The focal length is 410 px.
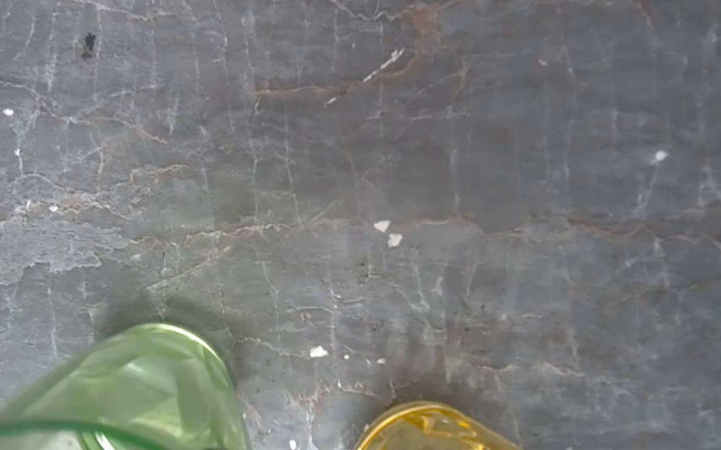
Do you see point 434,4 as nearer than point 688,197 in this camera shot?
Yes

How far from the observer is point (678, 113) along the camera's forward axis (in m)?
0.198

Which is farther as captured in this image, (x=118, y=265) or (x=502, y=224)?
(x=502, y=224)

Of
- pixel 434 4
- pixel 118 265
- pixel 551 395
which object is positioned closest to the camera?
pixel 118 265

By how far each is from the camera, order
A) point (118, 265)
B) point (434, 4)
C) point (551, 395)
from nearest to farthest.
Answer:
point (118, 265), point (434, 4), point (551, 395)

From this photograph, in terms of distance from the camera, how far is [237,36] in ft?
0.490

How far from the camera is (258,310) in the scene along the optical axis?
0.524ft

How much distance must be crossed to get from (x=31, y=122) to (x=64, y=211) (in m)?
0.033

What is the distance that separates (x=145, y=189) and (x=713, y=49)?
0.221m

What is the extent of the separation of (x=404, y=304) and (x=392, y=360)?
0.072 feet

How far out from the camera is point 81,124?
136 millimetres

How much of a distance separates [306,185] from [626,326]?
0.466 ft

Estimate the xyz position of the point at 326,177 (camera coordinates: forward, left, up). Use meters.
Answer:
(0.163, 0.015, 0.017)

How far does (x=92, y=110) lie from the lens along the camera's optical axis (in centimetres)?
13.7

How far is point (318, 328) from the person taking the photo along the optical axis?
0.167 metres

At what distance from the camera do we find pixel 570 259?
7.57 inches

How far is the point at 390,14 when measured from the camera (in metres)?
0.164

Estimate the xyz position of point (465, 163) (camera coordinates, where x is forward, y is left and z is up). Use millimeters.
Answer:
(177, -37, 22)

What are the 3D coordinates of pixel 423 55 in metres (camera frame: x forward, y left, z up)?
(0.169, -0.021, 0.059)

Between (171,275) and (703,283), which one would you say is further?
(703,283)

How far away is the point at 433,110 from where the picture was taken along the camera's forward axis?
172 mm

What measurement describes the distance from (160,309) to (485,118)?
5.67 inches

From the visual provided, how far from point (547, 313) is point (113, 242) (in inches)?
6.93
